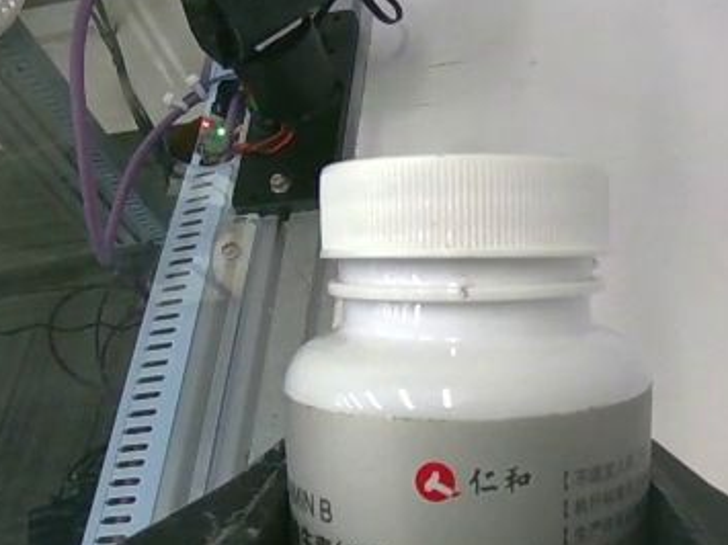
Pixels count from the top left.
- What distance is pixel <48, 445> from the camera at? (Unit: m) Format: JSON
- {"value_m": 0.488}
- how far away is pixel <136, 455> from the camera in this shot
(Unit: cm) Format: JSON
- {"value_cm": 46.0}
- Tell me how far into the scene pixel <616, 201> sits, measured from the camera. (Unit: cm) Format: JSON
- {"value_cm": 46.8}
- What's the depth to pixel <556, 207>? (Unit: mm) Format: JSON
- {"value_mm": 95}
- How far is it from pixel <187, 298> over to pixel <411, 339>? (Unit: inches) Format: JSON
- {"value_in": 17.5}
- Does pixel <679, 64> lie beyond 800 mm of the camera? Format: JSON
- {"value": false}
